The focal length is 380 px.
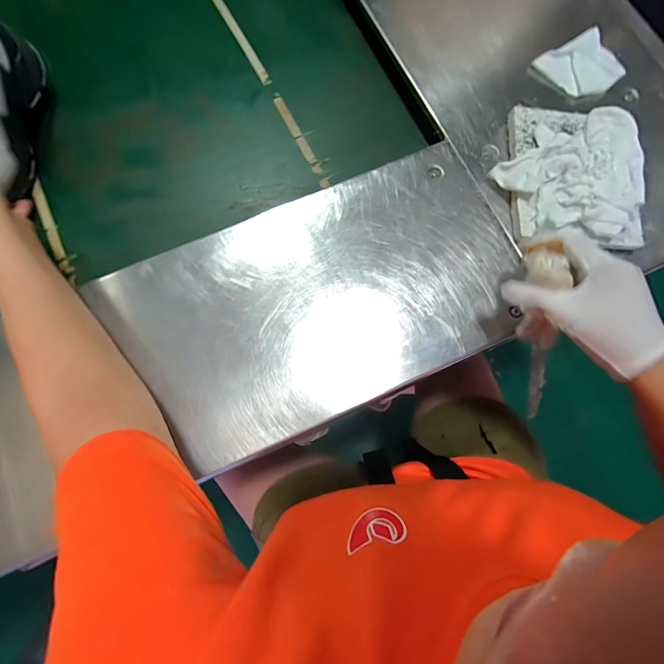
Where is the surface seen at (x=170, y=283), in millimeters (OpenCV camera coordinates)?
(-169, -51, 401)

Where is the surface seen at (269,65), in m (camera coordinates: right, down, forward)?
(-0.152, -0.644, 0.925)

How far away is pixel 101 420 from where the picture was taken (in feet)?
0.91

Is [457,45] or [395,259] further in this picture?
[457,45]

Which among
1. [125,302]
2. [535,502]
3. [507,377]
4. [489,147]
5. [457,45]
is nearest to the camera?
[535,502]

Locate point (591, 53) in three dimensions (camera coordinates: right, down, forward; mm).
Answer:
(313, -337, 461)

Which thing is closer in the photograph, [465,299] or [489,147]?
[465,299]

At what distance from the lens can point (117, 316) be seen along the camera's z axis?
399mm

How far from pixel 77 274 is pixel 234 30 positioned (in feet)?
1.29

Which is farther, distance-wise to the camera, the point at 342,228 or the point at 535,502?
the point at 342,228

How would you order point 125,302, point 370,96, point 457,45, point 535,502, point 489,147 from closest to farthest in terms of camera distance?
point 535,502 < point 125,302 < point 489,147 < point 457,45 < point 370,96

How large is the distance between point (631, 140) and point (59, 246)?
0.64 meters

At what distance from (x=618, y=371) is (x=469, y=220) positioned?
0.694 feet

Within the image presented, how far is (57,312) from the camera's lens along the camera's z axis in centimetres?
31.7

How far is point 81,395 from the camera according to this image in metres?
0.29

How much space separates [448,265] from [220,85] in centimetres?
37.5

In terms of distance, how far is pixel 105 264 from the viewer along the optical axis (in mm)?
432

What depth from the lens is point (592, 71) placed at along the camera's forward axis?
0.46 m

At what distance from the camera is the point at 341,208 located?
16.63 inches

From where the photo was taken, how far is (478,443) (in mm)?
512

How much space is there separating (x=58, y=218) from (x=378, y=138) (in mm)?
690

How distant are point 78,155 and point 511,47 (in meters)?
0.70

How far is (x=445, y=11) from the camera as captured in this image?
28.83 inches
